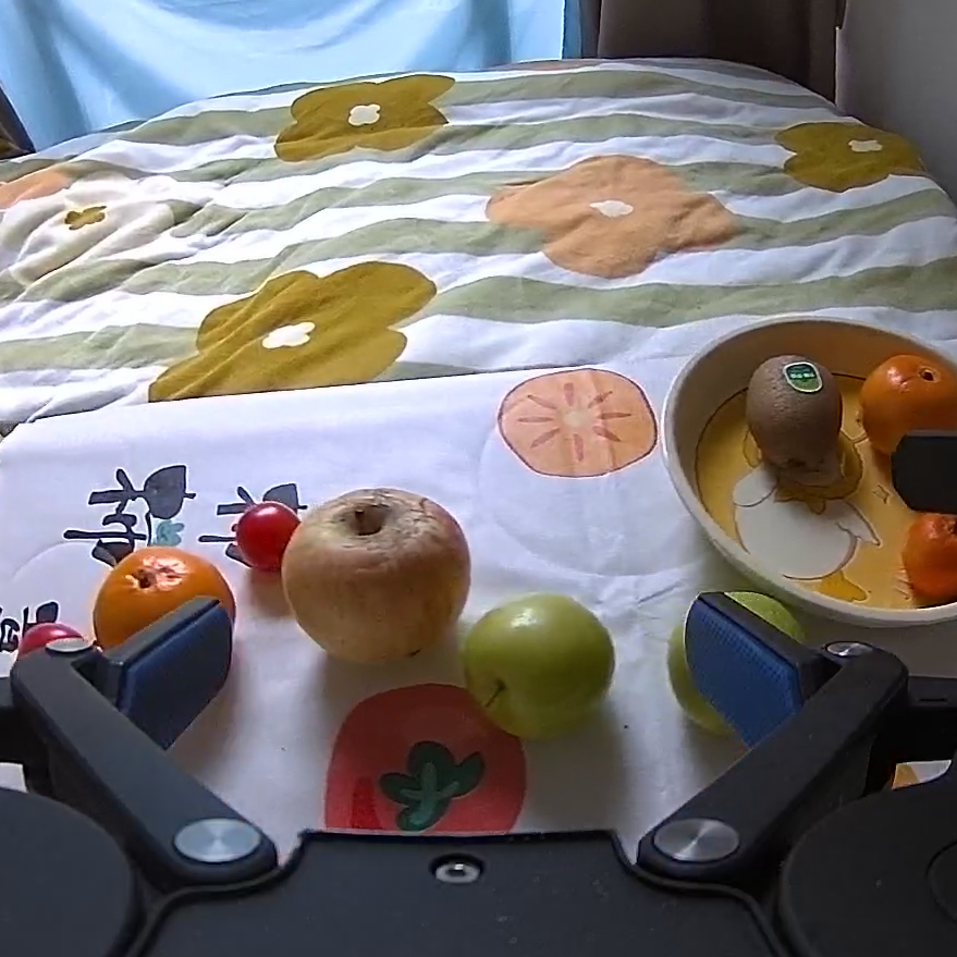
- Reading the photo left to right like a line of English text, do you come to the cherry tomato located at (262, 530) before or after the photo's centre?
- Before
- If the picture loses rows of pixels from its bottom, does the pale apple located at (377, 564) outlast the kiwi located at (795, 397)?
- No
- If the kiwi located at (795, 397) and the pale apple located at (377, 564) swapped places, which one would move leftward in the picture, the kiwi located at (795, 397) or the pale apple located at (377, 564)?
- The kiwi
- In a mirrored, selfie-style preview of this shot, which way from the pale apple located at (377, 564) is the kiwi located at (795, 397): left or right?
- Left
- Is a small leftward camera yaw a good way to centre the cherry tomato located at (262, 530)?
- Yes
